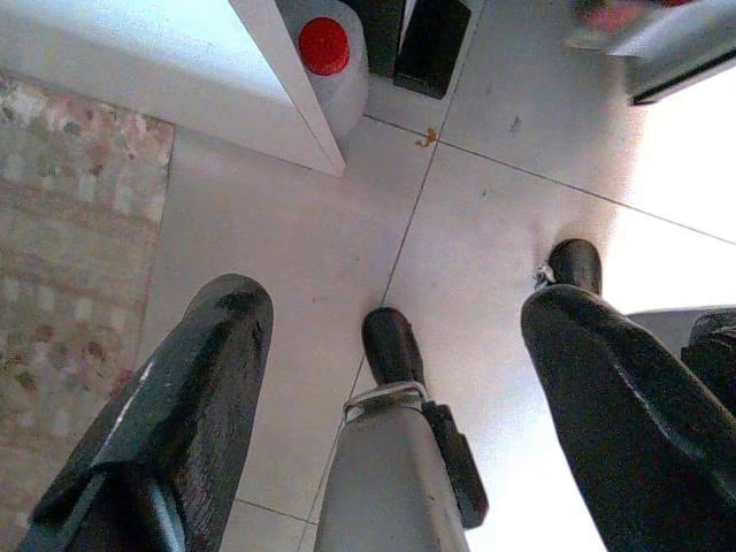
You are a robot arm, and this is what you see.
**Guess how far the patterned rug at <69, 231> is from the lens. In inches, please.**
Approximately 26 inches.

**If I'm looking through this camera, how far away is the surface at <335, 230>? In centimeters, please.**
Approximately 64 centimeters.

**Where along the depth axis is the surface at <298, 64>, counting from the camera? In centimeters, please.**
Approximately 22 centimeters.

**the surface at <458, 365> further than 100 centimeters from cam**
No.

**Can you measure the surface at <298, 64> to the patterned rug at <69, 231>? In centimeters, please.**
Approximately 58 centimeters.

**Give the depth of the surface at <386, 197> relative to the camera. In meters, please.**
Approximately 0.63 meters.

